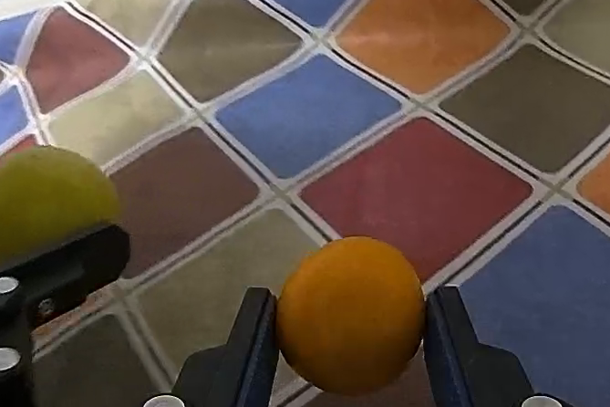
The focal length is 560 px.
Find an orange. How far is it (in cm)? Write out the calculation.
Pixel: (350, 307)
Edges: (350, 237), (350, 394)
Size in pixels = 394 - 237 = 157 px
Real size ≈ 3.3 cm
Depth = focal length × real size / size in pixels = 560 × 3.3 / 157 = 11.8 cm
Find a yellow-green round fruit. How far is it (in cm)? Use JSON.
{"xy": [46, 193], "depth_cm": 15.1}
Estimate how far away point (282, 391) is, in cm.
16.7
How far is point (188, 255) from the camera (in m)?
0.213
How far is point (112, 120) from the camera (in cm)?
28.7
